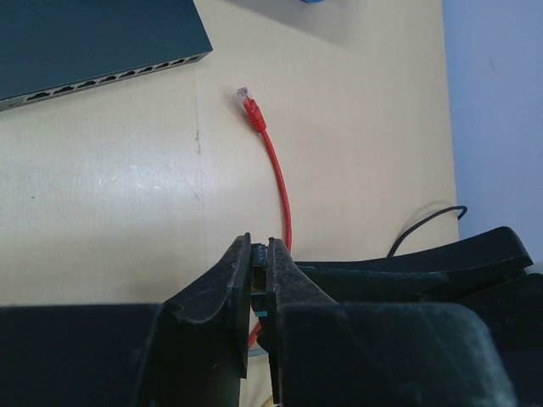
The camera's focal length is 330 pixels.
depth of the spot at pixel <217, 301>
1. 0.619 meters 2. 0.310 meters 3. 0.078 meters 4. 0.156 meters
3
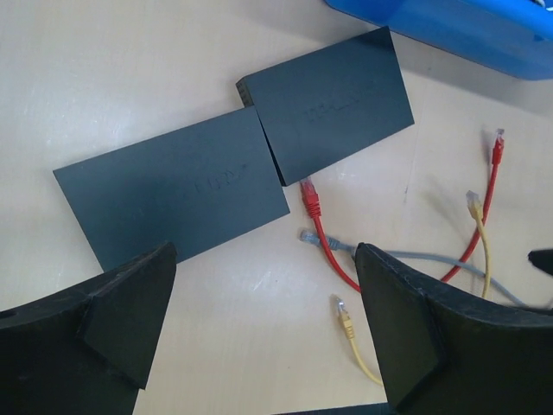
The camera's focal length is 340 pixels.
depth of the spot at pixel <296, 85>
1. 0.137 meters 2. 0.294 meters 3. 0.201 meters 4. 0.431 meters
2
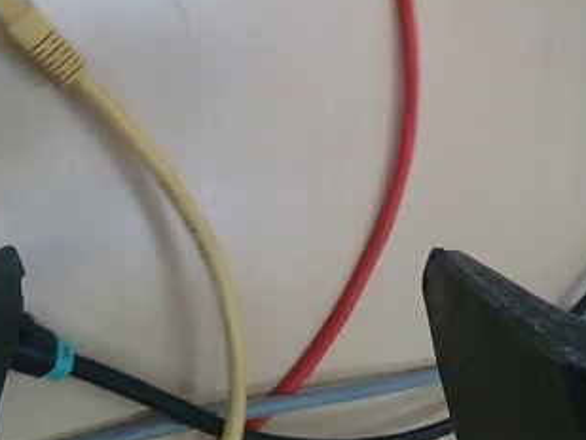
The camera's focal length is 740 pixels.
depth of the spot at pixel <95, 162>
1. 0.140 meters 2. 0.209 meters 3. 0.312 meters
2
